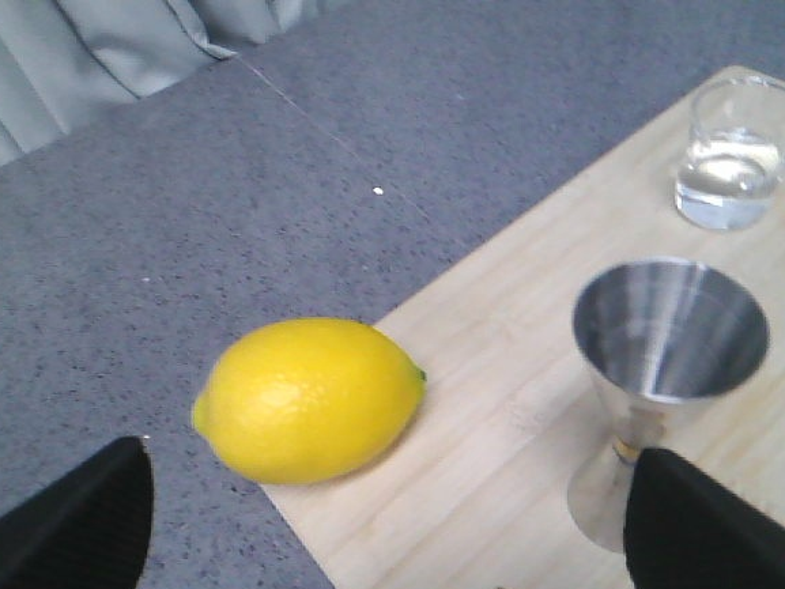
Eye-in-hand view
> Poking the jigger so it drifts toward the lemon: right or left side, as the camera sees it?
A. right B. left
A
> If this photo were printed on thin paper and viewed from the front, which side would the jigger be on, left or right?
A. right B. left
A
